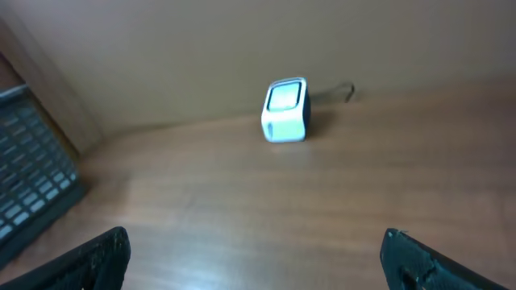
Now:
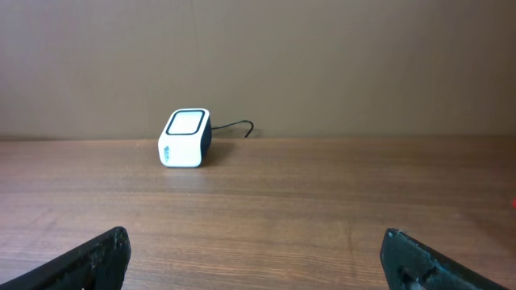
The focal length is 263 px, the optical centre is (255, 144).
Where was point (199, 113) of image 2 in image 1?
[296, 86]
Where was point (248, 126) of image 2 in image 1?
[348, 89]
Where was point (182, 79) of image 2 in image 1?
[273, 52]
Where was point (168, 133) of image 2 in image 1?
[268, 109]
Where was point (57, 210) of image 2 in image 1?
[192, 191]
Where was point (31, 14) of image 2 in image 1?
[137, 21]
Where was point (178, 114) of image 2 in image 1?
[275, 89]
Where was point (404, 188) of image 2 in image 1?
out of view
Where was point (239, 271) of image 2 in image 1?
[368, 251]
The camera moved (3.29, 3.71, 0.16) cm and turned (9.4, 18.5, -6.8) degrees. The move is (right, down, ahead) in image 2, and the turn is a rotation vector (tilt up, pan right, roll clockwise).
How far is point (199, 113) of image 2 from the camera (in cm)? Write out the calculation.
In image 1: (296, 86)
Lens distortion: small
Corrected for the turn = (296, 86) rotated by (-9.4, -18.5, 6.8) degrees = (214, 130)
Parallax in y = 130 − 113 = 17 px
Pixels from centre = 130 − 144 = -14 px
Depth = (focal length × move down − pixels from centre × move ahead) ÷ parallax = (263 × 3.71 − (-14) × 0.16) ÷ 17 = (975.73 − (-2.24)) ÷ 17 = 977.97 ÷ 17 = 57.5 cm
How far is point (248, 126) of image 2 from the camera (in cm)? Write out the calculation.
In image 1: (348, 89)
Lens distortion: small
Corrected for the turn = (348, 89) rotated by (-9.4, -18.5, 6.8) degrees = (262, 141)
Parallax in y = 141 − 126 = 15 px
Pixels from centre = 141 − 144 = -3 px
Depth = (focal length × move down − pixels from centre × move ahead) ÷ parallax = (263 × 3.71 − (-3) × 0.16) ÷ 15 = (975.73 − (-0.48)) ÷ 15 = 976.21 ÷ 15 = 65.1 cm
